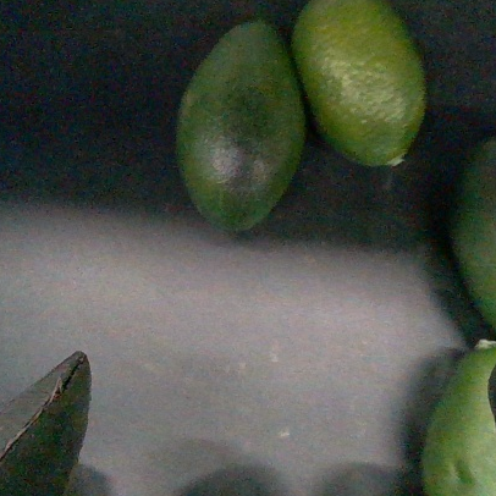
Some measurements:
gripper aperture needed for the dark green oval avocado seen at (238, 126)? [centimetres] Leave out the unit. 5.6
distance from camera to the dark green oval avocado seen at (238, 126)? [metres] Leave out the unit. 0.203
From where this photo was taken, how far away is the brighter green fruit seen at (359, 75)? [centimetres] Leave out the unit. 20.7
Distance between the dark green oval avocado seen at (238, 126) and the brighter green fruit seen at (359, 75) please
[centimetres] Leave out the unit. 5.7
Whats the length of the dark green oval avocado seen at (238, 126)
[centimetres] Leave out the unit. 9.5
